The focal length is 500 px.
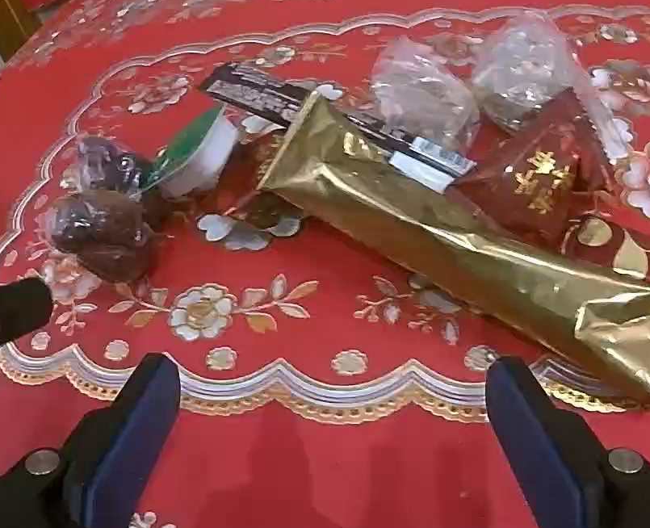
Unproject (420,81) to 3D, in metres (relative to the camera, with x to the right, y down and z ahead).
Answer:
(0.045, -0.086, 0.220)

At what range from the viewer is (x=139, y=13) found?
442 millimetres

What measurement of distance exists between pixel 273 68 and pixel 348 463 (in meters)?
0.253

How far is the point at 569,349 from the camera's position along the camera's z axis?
14.8cm

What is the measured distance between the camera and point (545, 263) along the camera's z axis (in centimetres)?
15.0

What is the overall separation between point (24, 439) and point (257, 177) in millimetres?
163

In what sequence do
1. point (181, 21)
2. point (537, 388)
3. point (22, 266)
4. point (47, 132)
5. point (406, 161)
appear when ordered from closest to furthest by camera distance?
point (537, 388) → point (406, 161) → point (22, 266) → point (47, 132) → point (181, 21)

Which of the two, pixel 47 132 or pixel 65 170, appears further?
pixel 47 132

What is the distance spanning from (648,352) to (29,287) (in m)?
0.214

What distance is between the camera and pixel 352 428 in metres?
0.167

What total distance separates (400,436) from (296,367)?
47 mm

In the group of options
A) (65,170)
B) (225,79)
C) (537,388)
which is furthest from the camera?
(65,170)

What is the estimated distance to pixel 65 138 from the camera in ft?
1.063

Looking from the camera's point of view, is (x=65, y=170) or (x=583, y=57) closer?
(x=583, y=57)

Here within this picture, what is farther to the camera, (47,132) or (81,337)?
(47,132)

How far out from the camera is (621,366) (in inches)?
5.48

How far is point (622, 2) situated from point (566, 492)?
36.5 centimetres

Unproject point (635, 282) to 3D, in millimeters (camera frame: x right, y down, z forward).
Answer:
(103, 8, 142)

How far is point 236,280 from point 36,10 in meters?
0.771

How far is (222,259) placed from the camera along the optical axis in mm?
223

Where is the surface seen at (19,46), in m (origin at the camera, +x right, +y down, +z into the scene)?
(-0.522, -0.359, 0.668)

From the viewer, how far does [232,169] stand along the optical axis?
22.0 centimetres

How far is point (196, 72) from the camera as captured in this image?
33.0 centimetres
